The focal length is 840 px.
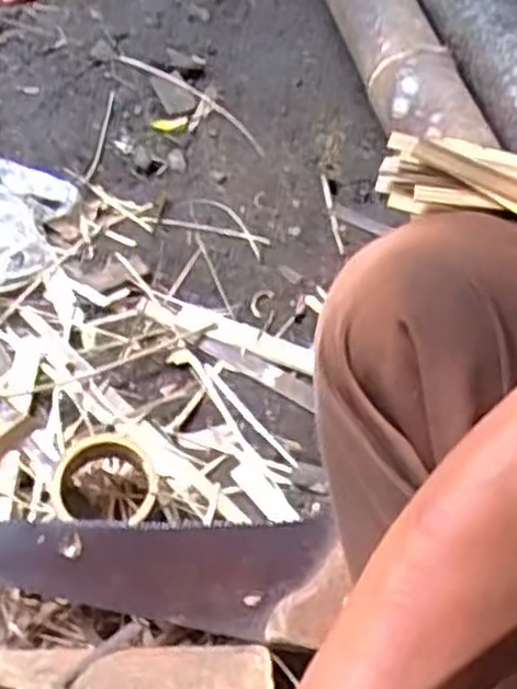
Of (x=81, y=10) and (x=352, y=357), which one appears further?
(x=81, y=10)

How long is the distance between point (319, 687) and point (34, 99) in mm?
883

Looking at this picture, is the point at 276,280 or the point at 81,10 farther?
the point at 81,10

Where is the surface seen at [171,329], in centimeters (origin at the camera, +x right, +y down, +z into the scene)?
(-8.4, -1.4, 81.3)

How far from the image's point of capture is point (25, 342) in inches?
30.94

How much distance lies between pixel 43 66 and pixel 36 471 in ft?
1.904

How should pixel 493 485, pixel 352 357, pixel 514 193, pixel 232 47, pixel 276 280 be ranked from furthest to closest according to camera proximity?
pixel 232 47
pixel 276 280
pixel 514 193
pixel 352 357
pixel 493 485

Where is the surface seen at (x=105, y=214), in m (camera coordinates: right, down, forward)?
(-0.164, -0.140, 0.902)

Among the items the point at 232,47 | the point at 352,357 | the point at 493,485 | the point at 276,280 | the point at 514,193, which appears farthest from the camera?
the point at 232,47

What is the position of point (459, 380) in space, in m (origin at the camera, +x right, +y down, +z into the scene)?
(0.081, 0.014, 0.344)

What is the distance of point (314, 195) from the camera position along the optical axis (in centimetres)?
93.1

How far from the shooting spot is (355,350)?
36.4cm

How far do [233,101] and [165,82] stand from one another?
0.086 metres

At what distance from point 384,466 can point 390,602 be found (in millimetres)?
103

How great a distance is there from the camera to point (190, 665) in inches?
22.13

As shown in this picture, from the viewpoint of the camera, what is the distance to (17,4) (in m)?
1.120

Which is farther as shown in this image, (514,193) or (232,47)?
(232,47)

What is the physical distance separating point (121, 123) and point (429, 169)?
16.79 inches

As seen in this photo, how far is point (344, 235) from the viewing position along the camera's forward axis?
0.897 metres

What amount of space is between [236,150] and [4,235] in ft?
0.922

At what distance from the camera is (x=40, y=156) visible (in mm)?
951

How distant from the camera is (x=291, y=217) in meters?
0.906

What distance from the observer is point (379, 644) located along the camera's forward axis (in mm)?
279
